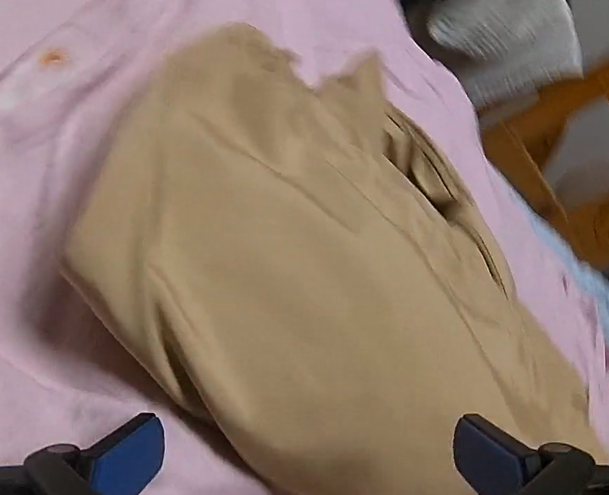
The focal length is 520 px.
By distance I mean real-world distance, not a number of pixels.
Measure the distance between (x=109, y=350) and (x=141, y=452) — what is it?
5.7cm

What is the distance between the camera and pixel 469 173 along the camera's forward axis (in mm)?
512

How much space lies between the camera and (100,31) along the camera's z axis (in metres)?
0.222

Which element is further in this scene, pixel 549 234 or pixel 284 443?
pixel 549 234

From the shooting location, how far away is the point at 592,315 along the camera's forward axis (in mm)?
713

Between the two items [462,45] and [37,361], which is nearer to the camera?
[37,361]

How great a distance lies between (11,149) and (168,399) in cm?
10.8

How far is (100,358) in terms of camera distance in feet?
0.531

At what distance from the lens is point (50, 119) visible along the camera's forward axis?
0.185 metres

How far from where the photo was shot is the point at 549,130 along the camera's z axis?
2.211 ft

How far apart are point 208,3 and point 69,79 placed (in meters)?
0.125

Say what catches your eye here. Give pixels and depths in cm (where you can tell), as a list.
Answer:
- grey-white cloth (506,21): 92.0 cm
- tan garment (304,259)

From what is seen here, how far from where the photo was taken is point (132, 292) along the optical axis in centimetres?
14.1

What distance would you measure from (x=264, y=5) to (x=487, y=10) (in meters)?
0.757

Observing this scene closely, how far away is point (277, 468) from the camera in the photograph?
168mm

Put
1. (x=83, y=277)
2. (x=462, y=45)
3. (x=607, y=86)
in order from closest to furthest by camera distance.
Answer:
1. (x=83, y=277)
2. (x=607, y=86)
3. (x=462, y=45)

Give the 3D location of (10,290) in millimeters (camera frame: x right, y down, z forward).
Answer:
(-95, 13, 149)

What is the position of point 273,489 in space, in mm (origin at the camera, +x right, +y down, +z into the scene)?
(-12, 92, 183)
